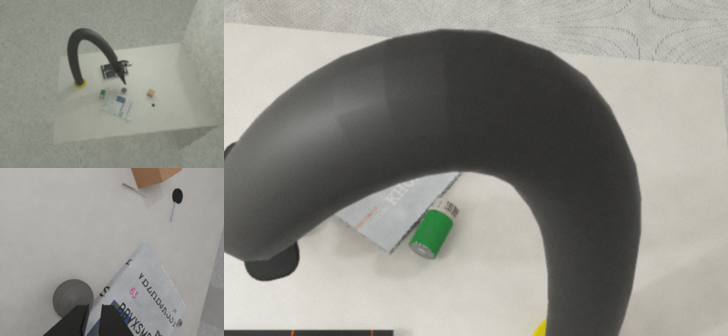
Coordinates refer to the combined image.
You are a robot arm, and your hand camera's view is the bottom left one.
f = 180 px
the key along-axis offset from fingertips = 0.18 meters
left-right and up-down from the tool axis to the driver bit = right by 0.04 meters, then up by 0.09 meters
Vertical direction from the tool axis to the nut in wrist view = down
